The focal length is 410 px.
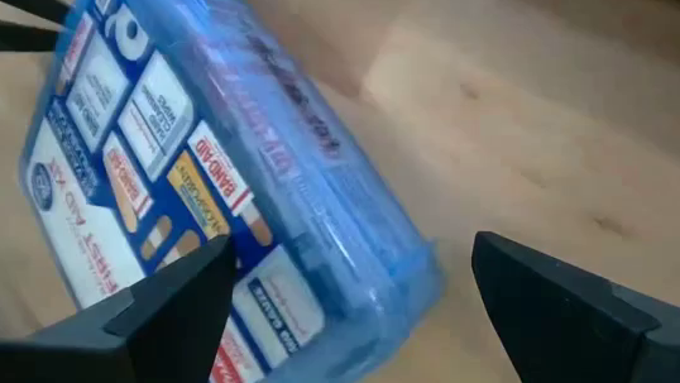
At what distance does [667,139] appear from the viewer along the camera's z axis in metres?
0.094

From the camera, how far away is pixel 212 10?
117 millimetres

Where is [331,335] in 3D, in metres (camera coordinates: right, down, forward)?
(-0.002, 0.034, 0.096)

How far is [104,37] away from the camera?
0.131 meters

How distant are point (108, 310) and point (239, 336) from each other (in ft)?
0.182

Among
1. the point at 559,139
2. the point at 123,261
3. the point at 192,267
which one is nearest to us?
the point at 192,267

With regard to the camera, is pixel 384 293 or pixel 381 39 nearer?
pixel 384 293

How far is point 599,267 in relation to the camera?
10.4cm

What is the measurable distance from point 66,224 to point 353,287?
13.5 centimetres

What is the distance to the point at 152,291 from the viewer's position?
0.069 m

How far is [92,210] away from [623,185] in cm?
16.8

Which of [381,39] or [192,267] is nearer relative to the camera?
[192,267]

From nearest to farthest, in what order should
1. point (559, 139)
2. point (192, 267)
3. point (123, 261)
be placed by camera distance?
point (192, 267)
point (559, 139)
point (123, 261)

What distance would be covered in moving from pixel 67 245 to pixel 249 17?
119 millimetres

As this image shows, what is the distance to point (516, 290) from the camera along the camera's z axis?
8.9 cm

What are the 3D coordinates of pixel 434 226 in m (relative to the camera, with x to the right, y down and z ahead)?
(0.028, 0.011, 0.126)

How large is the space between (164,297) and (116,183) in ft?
0.289

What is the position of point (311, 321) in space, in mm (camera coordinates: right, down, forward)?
(-7, 31, 98)

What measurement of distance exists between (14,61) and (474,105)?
0.304m

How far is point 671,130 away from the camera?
0.094 meters

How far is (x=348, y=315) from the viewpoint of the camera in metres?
0.093

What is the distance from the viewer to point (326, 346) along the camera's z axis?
0.098 m
